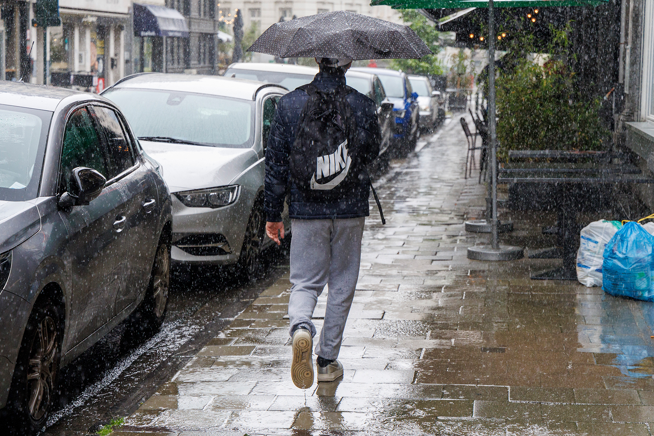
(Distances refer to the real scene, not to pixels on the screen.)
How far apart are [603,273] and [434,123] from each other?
20.7m

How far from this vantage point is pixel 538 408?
4.39m

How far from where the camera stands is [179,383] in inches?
192

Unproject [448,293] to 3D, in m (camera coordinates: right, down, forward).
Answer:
(0.93, 0.58, 7.00)

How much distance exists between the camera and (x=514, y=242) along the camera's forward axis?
363 inches

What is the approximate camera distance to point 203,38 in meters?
45.3

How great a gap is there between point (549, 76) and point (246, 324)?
19.0 feet

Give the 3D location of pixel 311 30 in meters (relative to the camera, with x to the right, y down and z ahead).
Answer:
(-0.08, -1.01, 4.91)

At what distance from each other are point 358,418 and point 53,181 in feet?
6.07

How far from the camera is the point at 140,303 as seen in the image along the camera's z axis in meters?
5.81

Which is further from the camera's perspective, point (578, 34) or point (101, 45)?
point (101, 45)

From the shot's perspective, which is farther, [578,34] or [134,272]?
[578,34]

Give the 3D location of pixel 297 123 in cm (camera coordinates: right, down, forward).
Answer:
(-15, -47, 455)

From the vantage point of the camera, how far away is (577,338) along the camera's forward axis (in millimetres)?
5684

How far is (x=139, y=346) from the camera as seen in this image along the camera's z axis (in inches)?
233

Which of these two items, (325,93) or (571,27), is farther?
(571,27)

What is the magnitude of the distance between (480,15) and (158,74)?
18.1ft

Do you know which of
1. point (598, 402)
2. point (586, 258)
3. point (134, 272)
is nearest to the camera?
point (598, 402)

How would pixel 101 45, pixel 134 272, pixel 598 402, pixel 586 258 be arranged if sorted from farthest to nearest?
pixel 101 45
pixel 586 258
pixel 134 272
pixel 598 402

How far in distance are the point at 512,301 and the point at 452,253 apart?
2.01m

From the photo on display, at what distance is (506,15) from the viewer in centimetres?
1329

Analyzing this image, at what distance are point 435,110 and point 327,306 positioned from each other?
76.4ft

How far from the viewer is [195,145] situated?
797 cm
